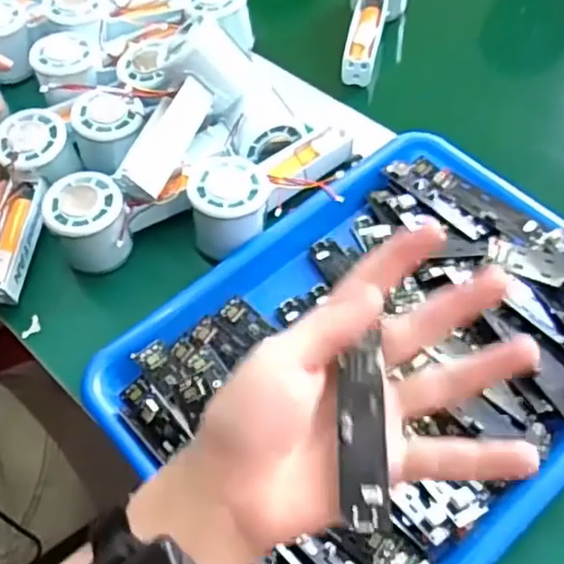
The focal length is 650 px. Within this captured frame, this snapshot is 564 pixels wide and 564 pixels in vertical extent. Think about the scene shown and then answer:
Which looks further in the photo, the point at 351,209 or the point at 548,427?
the point at 351,209

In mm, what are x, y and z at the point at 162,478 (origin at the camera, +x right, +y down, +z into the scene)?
(-54, 87, 292)

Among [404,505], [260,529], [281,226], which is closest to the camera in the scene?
[260,529]

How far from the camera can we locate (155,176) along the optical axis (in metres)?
0.483

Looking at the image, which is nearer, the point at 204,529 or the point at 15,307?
the point at 204,529

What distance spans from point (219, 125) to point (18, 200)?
0.170 m

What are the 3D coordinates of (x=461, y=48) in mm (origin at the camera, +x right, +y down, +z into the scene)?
(338, -440, 1235)

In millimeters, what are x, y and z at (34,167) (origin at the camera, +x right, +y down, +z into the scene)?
(-191, -88, 495)

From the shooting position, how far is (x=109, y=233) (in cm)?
47.3

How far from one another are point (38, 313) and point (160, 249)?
4.11 inches

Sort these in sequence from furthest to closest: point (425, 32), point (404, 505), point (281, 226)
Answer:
point (425, 32) → point (281, 226) → point (404, 505)

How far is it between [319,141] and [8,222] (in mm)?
252

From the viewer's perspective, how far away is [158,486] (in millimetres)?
292

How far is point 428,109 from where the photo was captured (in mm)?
1319

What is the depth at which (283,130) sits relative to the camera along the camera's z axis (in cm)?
51.2

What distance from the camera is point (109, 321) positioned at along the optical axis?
0.492 metres

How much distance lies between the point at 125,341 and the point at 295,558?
0.572 feet

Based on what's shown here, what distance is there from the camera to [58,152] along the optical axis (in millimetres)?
503

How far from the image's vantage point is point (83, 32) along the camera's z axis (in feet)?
1.863

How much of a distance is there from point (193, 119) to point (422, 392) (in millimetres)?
293

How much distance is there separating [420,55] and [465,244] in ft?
3.047

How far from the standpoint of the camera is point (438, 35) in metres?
1.253

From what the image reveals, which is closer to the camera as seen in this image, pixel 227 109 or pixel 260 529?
pixel 260 529
